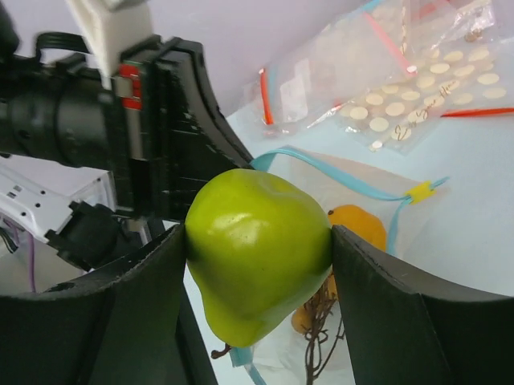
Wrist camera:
Question: Give your best guess for how wide the glossy green pear-like fruit @ (257, 256) is. Give it in centimetres. Round it. Say it as you would aloud.
Answer: six centimetres

Question: how far the glossy green pear-like fruit @ (257, 256) from the zip-top bag @ (413, 224)
Give it in centimetres. Round it. Say it as you would aloud.
Answer: thirty-three centimetres

Question: When you look at this picture and think about how far things are from the camera, which would you say is nearer, the zip-top bag @ (413, 224) or the glossy green pear-like fruit @ (257, 256)?
Answer: the glossy green pear-like fruit

